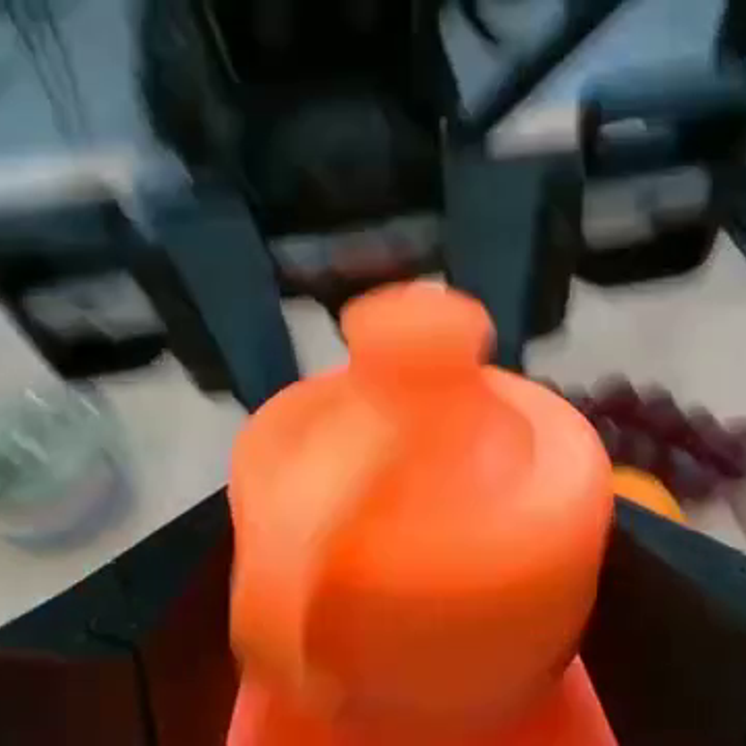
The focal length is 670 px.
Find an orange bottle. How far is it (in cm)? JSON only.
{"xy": [421, 469], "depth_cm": 7.6}
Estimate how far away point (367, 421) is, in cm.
7.9
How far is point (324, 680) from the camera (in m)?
0.077
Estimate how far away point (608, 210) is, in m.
0.162
